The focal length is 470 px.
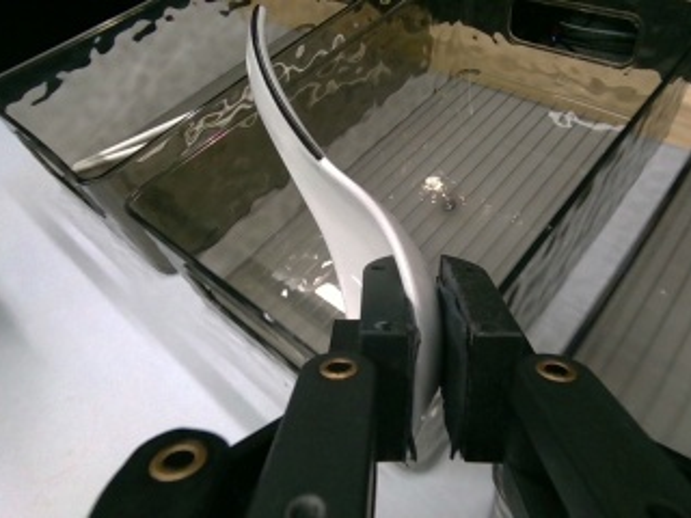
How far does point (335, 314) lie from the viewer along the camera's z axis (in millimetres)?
237

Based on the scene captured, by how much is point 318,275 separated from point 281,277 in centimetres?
2.1

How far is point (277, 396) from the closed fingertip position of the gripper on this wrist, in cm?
12.6

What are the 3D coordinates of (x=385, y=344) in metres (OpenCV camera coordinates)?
(0.007, 0.014, 0.075)

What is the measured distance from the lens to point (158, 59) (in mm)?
371

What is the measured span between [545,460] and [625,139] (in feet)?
0.518

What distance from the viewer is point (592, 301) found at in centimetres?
21.0

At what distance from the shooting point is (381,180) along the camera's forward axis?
0.291 meters

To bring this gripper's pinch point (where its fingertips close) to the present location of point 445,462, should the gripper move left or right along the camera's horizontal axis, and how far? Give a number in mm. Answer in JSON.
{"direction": "right", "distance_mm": 25}

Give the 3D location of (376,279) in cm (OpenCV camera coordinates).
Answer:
(0.6, 0.4, 9.4)

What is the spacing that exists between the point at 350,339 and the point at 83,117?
34.2 centimetres

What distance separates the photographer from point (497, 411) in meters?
0.075

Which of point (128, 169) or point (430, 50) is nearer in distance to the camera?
point (128, 169)

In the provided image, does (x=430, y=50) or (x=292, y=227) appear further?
(x=430, y=50)

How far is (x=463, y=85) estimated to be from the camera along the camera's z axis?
1.105ft

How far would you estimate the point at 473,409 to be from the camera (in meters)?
0.076

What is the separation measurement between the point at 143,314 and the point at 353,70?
0.191 m

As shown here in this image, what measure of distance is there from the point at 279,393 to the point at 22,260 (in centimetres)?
20.9

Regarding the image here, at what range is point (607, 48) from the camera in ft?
0.862

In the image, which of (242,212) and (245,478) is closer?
(245,478)

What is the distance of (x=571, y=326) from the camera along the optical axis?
0.671ft

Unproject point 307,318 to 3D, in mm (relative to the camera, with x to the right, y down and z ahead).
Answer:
(-19, 30, 239)

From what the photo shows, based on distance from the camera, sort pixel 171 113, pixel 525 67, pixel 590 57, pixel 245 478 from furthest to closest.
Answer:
1. pixel 171 113
2. pixel 525 67
3. pixel 590 57
4. pixel 245 478

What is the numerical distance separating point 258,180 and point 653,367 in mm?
221

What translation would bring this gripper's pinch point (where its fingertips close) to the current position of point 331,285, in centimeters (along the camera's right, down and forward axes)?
(-2.2, 0.6, 13.7)

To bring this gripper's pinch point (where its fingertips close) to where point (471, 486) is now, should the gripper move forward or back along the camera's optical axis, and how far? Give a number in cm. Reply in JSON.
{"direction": "forward", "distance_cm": 6.5}

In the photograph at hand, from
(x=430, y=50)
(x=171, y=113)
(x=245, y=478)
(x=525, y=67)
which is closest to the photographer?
(x=245, y=478)
